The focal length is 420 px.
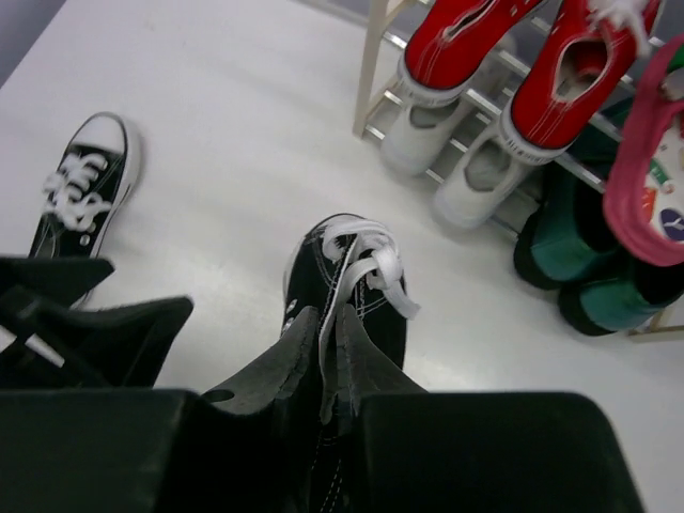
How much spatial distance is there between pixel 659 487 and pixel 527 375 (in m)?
0.20

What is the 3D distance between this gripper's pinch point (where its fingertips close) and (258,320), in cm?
37.6

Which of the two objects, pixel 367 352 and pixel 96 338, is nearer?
pixel 367 352

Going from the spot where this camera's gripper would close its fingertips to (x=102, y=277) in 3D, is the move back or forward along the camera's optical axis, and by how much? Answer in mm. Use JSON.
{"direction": "forward", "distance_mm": 172}

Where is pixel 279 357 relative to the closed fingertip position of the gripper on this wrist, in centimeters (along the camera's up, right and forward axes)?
(-0.3, -0.9, -5.4)

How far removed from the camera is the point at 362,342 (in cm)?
10.4

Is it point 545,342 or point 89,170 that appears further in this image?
point 545,342

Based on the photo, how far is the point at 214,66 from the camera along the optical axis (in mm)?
586

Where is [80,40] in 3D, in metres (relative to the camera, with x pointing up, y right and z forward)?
(0.306, -0.367, 0.581)

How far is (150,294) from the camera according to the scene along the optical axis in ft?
1.66

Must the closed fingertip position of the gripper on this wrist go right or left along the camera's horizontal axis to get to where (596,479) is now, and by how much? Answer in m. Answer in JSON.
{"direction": "right", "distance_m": 0.023}

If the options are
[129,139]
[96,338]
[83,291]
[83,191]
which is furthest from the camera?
[129,139]

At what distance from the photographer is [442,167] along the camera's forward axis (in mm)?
551

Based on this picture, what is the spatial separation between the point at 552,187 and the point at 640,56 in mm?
180

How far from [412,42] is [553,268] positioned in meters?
0.28

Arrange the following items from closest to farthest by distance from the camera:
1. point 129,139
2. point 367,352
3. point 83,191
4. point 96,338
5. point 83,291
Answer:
point 367,352 → point 96,338 → point 83,291 → point 83,191 → point 129,139

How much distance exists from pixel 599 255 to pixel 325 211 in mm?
312

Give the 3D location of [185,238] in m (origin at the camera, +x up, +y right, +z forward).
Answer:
(0.026, -0.198, 0.525)

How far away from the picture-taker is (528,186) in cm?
55.7

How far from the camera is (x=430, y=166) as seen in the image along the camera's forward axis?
53.1 cm

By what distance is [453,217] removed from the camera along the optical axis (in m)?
0.49

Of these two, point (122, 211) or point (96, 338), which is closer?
point (96, 338)

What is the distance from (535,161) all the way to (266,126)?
0.36 metres

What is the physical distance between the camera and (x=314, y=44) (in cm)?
60.7

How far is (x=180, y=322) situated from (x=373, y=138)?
0.39 metres

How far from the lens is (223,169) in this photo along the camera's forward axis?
55.1cm

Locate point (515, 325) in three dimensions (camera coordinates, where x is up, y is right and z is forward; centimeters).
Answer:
(-8.3, 21.5, 52.9)
